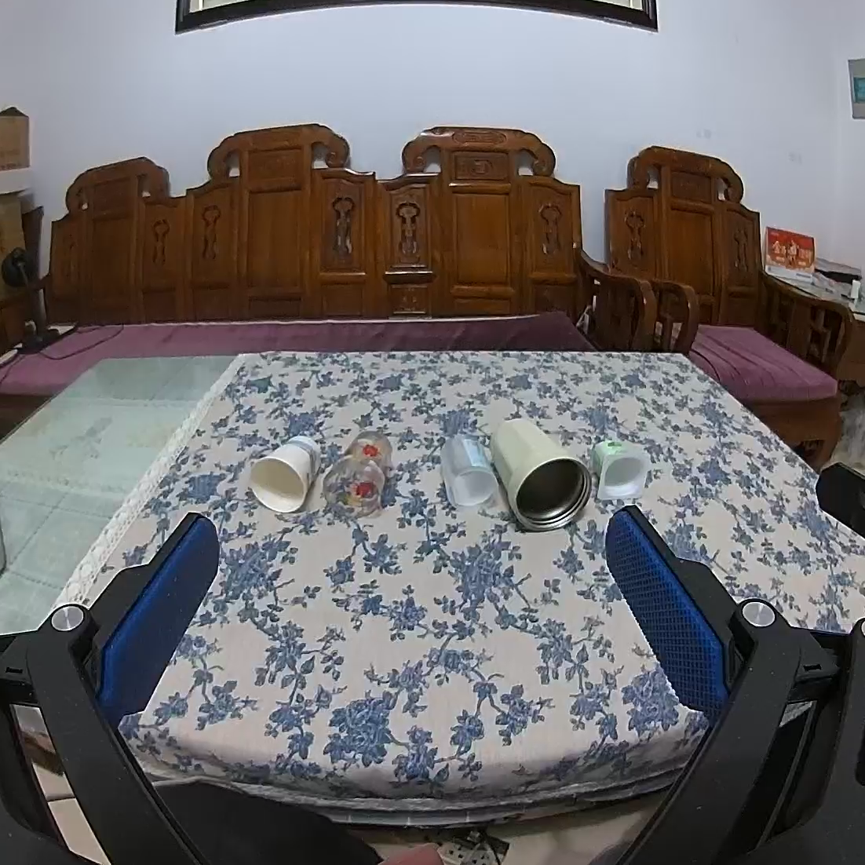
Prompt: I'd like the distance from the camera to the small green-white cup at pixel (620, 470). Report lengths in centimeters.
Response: From where the picture was taken, the small green-white cup at pixel (620, 470) is about 53.8 cm away.

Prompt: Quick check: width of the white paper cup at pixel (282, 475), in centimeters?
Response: The span of the white paper cup at pixel (282, 475) from edge to edge is 7.0 cm.

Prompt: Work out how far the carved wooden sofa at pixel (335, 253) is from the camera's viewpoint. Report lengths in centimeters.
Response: The camera sees the carved wooden sofa at pixel (335, 253) at a depth of 157.9 cm.

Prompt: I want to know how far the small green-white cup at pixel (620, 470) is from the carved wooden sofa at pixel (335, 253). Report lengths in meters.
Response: In the real scene, the small green-white cup at pixel (620, 470) and the carved wooden sofa at pixel (335, 253) are separated by 1.276 m, point to point.

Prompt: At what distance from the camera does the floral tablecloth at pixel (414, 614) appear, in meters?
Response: In this image, the depth of the floral tablecloth at pixel (414, 614) is roughly 0.399 m.

